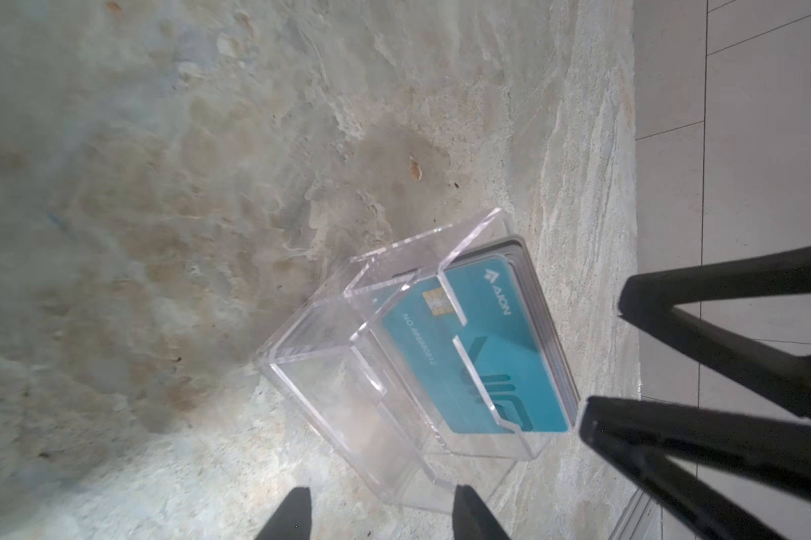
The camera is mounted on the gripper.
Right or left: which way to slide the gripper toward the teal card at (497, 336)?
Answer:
Right.
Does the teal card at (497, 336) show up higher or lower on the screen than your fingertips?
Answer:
Higher.
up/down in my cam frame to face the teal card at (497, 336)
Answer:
Up.
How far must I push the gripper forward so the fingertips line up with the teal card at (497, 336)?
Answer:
4.1 cm.
